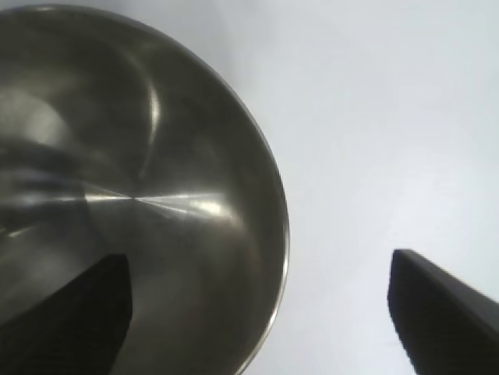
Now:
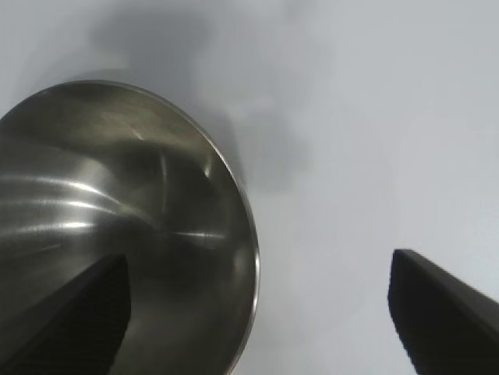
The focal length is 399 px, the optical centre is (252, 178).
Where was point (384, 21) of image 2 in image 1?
out of view
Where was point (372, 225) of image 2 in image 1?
[256, 112]
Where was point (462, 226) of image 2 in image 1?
[343, 106]
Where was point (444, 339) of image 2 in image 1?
on the gripper
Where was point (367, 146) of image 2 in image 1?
[247, 26]
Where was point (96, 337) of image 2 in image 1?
on the gripper
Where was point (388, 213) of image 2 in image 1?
[272, 99]
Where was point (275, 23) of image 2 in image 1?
out of view
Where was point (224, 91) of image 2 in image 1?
out of view
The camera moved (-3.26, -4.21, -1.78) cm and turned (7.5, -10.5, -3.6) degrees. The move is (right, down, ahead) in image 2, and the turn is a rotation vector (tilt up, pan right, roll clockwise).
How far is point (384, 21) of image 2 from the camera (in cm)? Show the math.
Same point in image 1: out of view, so can't triangulate
Estimated depth ≈ 30.2 cm
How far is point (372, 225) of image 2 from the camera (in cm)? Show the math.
Same point in image 1: (256, 112)
Lens distortion: small
Without the rotation = (256, 112) rotated by (-7.5, 10.5, 3.6) degrees = (332, 167)
Shift in y = 167 - 225 = -58 px
Pixels from centre = 167 - 178 = -11 px
Depth = (focal length · move down - pixels from centre · move ahead) / shift = (399 · (-4.21) - (-11) · (-1.78)) / (-58) = (-1679.79 - 19.58) / (-58) = -1699.37 / (-58) = 29.3 cm
